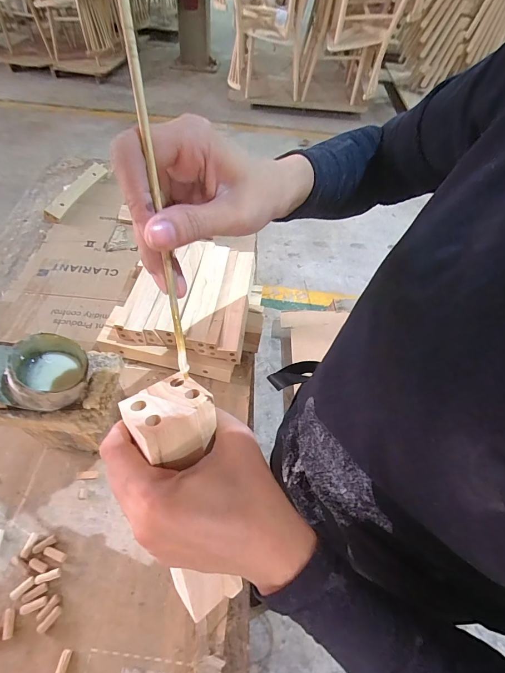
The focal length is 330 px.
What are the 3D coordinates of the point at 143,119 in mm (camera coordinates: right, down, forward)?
(-55, -108, 164)

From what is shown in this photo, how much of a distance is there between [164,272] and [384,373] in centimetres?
15.9

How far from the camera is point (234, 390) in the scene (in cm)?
58.4

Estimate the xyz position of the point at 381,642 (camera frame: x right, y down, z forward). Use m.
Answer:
(0.072, 0.175, 0.186)

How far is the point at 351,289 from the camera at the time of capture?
184.9 cm

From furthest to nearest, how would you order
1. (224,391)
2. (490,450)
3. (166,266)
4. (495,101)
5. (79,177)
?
(79,177)
(224,391)
(495,101)
(166,266)
(490,450)

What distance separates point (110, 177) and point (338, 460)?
1.00m

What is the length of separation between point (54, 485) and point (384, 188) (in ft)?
1.95

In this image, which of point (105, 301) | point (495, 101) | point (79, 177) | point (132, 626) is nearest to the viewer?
point (495, 101)

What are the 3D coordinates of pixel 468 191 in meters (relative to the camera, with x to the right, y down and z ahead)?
(0.128, -0.086, 0.212)

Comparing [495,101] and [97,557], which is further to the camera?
[97,557]

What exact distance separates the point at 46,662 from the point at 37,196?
3.265ft

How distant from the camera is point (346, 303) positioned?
5.357 ft

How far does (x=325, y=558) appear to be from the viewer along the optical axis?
0.19m

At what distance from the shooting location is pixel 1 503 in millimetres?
437

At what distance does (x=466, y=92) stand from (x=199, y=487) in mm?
335

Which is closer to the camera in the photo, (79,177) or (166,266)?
(166,266)

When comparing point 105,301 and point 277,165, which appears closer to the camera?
point 277,165

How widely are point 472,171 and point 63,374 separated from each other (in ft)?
1.41

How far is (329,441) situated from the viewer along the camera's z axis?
32.0 centimetres

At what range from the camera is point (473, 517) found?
0.16 meters

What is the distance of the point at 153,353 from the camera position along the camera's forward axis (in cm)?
57.0

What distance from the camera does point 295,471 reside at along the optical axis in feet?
1.25
